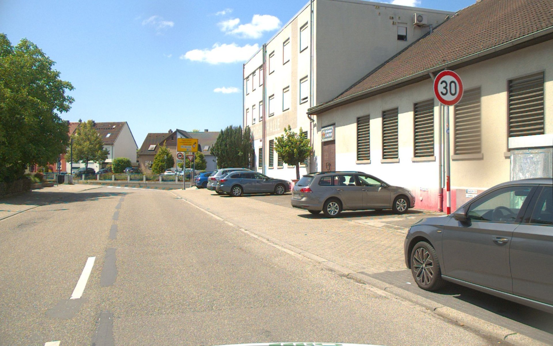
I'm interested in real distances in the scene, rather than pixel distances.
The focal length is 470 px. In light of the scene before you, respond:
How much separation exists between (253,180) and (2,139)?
44.2 ft

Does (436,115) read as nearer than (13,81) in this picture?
Yes

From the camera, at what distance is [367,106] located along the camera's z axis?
22006mm

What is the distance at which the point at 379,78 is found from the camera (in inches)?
953

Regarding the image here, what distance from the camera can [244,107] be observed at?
4571 centimetres

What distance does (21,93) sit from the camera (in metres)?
27.4

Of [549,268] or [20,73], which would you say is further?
[20,73]

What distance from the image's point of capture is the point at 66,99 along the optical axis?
33157mm

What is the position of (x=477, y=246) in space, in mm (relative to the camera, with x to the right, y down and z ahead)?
(2226, 820, 5258)

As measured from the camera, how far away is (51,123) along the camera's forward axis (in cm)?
2908

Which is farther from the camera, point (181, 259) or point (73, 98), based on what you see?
point (73, 98)

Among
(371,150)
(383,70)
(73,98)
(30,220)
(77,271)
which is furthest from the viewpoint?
(73,98)

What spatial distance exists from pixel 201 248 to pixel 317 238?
285 centimetres

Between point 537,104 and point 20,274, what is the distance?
1307cm

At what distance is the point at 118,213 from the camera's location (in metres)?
17.0

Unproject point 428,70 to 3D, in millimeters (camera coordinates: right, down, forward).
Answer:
(5207, -3346, 16450)

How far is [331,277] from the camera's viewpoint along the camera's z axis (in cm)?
712

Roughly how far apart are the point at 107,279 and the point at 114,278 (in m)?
0.12

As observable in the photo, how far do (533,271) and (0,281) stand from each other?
6.89 meters

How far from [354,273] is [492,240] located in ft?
8.68

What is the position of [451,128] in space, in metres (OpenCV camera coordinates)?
(5.98, -1.40, 16.33)

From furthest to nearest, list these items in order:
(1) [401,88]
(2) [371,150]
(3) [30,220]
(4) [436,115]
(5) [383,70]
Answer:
(5) [383,70]
(2) [371,150]
(1) [401,88]
(4) [436,115]
(3) [30,220]

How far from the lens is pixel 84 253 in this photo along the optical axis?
356 inches
